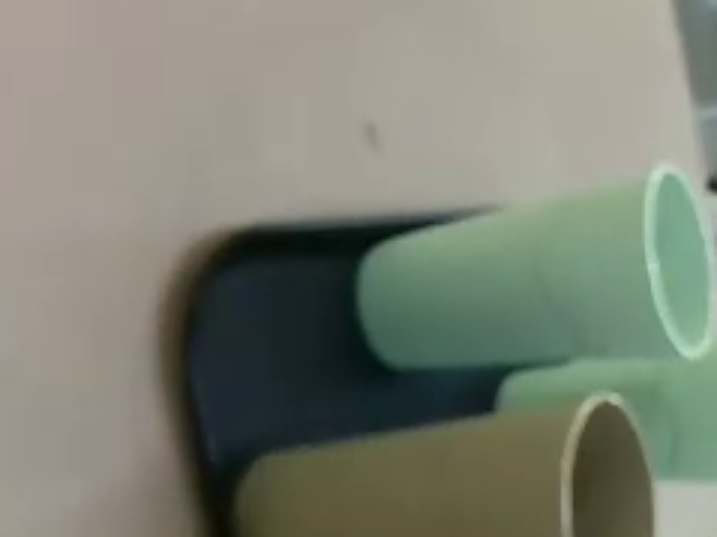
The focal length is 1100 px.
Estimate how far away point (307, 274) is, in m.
0.507
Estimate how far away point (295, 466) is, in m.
0.438
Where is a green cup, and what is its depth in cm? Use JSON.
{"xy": [607, 271], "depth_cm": 45.7}
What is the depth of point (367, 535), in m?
0.406
